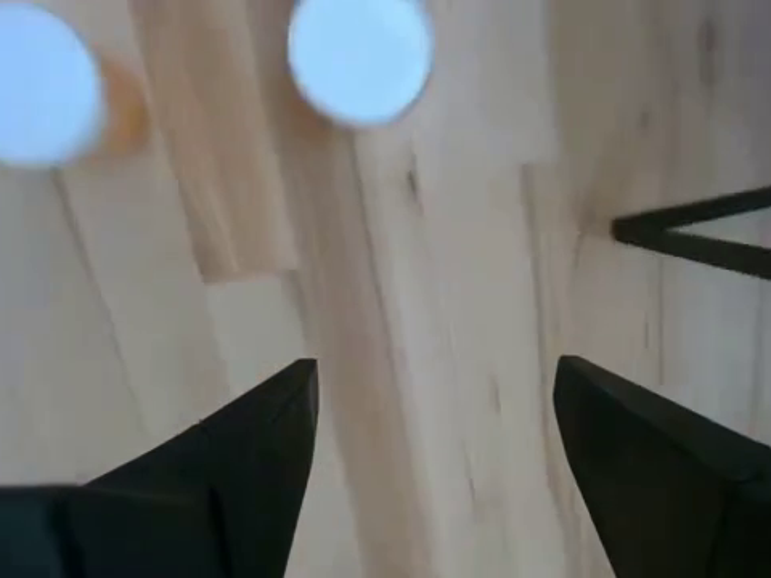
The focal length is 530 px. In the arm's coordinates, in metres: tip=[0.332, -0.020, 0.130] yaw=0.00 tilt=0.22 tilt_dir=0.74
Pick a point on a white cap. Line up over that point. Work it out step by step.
White cap: pixel (15, 73)
Spot straight below the gripper: (366, 269)
Offset right in the picture ≈ -0.106 m
Offset up in the picture ≈ 0.071 m
Picture right, in the arm's axes = (cos(yaw), sin(yaw)) = (cos(0.00), sin(0.00)) = (1.000, 0.000)
Picture up, in the arm's axes = (-sin(yaw), cos(yaw)) = (0.000, 1.000)
Move = offset right * picture right + offset up * picture up = -0.106 * (1.000, 0.000) + 0.071 * (0.000, 1.000) = (-0.106, 0.071) m
New position = tip + move = (0.332, -0.020) + (-0.106, 0.071) = (0.226, 0.051) m
Length of the move = sqrt((-0.106)^2 + 0.071^2) = 0.128 m
Lined up before moving (within 0.02 m)? 0.128 >= 0.02, so no
